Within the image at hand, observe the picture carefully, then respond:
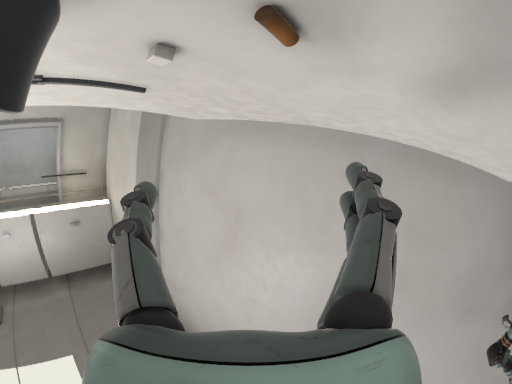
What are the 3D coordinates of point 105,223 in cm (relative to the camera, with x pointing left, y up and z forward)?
(195.6, -40.9, 197.4)

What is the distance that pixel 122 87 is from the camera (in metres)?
0.258

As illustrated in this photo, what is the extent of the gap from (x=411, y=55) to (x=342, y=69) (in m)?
0.074

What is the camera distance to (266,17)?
0.080m

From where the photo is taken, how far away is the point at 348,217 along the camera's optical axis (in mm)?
112

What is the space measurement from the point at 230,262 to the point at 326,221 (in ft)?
1.991

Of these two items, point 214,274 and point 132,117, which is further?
point 132,117

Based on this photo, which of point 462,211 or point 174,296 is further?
point 174,296

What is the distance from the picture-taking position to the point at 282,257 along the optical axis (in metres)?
0.835

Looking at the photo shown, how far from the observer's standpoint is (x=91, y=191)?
2079 millimetres

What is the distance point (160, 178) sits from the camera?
1.456m

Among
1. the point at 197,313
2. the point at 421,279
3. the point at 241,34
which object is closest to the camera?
the point at 241,34

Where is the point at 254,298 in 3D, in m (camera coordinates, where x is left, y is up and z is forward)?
(0.008, -0.589, 0.965)

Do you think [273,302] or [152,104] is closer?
[152,104]

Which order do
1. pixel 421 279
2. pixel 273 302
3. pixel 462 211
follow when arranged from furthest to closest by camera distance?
pixel 273 302 → pixel 421 279 → pixel 462 211

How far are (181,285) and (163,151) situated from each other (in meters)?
1.134

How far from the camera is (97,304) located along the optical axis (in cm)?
153.8

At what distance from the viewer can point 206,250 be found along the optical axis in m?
1.166

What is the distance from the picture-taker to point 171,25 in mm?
102

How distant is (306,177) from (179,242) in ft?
3.589

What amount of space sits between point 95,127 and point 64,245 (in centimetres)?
160.3

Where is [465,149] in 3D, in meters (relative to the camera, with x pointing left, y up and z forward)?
(-0.388, 0.079, 0.201)

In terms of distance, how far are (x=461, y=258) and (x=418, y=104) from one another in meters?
0.675
